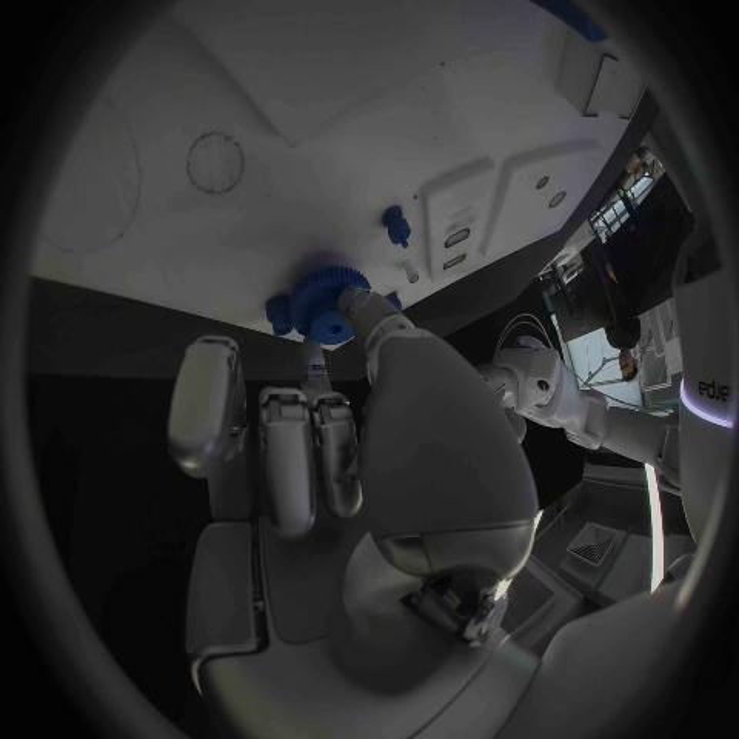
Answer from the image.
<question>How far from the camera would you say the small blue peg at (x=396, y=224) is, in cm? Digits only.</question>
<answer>11.3</answer>
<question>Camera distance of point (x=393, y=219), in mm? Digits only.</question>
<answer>114</answer>
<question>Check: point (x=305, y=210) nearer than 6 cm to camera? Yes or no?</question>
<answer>no</answer>
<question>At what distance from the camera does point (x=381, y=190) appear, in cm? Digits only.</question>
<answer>9.8</answer>
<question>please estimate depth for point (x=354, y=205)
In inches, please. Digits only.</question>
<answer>4.0</answer>
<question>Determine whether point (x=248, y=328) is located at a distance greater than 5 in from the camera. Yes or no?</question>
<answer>yes</answer>
